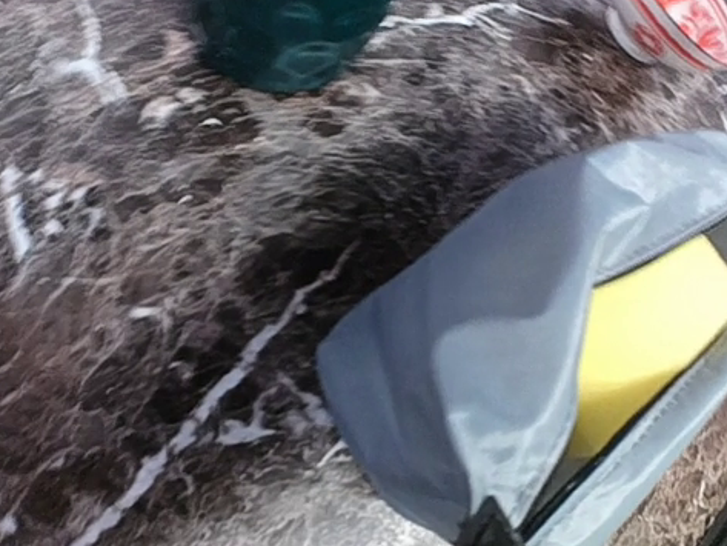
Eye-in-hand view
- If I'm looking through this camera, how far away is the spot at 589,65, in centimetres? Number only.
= 29
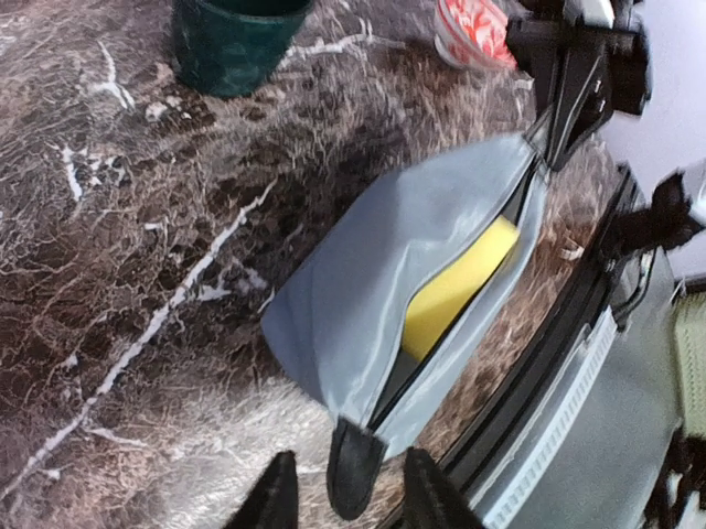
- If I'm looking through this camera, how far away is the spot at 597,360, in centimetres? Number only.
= 38
